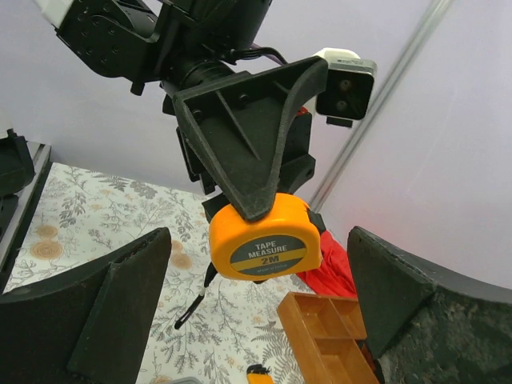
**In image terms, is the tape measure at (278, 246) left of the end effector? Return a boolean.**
false

